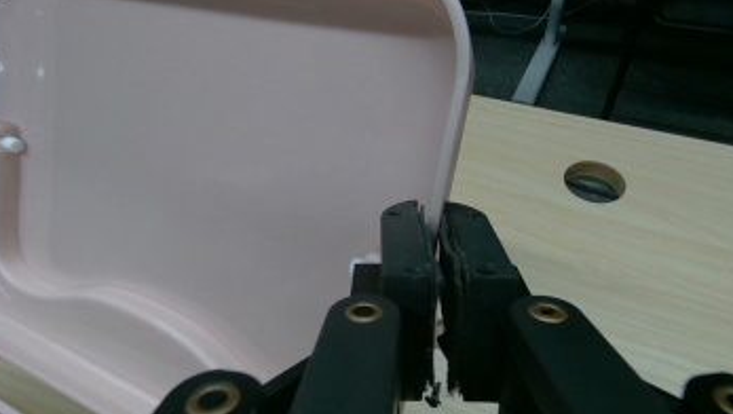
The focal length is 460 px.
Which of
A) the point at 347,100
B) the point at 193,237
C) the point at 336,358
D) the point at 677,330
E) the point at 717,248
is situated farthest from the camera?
the point at 717,248

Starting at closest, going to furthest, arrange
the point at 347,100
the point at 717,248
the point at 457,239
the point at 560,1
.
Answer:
the point at 457,239 → the point at 347,100 → the point at 717,248 → the point at 560,1

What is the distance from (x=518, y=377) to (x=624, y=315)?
0.276 m

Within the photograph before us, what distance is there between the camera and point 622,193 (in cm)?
36.6

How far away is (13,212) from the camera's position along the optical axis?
0.219m

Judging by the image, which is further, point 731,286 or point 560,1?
point 560,1

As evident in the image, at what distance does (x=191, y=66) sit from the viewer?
182mm

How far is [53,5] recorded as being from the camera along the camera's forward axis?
0.677ft

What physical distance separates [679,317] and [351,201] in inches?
10.29

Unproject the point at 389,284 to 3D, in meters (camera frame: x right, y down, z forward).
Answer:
(0.004, 0.013, 0.079)

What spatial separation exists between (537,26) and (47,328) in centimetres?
182.9

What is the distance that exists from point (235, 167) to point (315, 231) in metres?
0.041

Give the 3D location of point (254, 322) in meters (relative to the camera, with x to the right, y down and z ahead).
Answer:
(-0.043, 0.044, 0.177)

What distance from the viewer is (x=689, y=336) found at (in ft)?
0.925

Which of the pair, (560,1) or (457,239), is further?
(560,1)

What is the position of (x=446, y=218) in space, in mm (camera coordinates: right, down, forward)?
(18, 3, 104)

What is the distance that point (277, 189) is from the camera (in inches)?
6.73

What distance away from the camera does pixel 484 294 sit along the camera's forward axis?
0.076 meters

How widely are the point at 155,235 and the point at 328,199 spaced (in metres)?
0.082

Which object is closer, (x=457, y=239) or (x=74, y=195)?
(x=457, y=239)

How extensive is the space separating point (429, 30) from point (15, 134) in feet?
0.655

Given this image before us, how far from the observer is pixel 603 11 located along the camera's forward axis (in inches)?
67.06

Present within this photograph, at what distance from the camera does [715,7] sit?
91.2 centimetres
